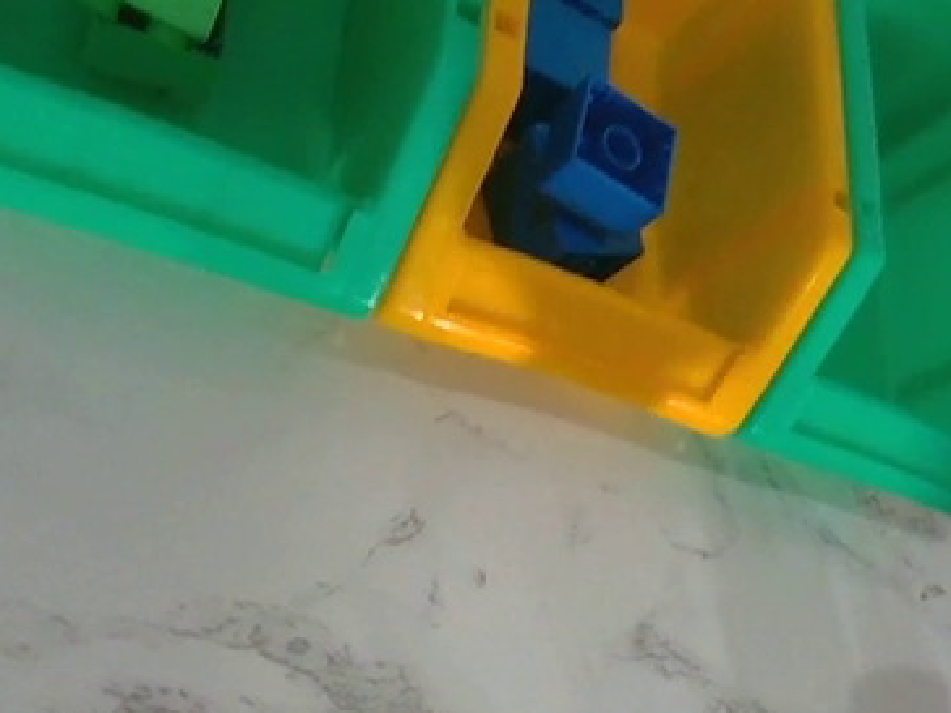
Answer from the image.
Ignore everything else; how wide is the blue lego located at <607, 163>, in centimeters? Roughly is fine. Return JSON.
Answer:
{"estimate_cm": 4}
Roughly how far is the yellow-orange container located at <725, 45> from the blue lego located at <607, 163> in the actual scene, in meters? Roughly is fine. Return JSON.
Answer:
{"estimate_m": 0.11}
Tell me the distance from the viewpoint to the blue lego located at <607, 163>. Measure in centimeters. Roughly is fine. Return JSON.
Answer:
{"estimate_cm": 28}
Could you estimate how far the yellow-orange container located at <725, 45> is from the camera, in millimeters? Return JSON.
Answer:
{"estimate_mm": 351}
